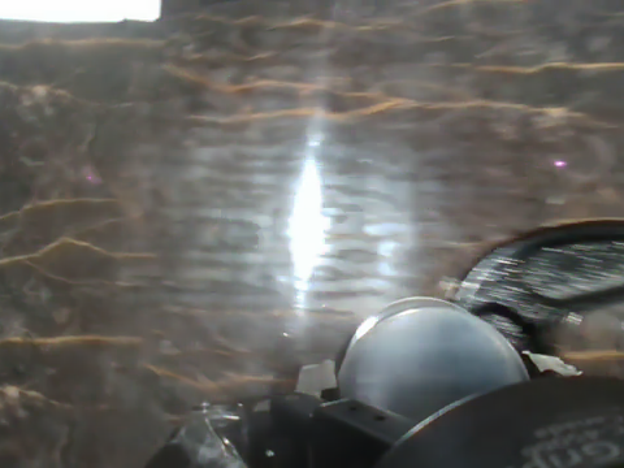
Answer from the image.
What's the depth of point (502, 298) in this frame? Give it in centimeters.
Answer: 27.4cm.
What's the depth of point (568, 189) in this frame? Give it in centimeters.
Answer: 29.5cm.
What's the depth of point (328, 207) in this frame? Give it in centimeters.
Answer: 29.3cm.
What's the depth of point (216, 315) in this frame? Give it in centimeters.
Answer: 28.9cm.
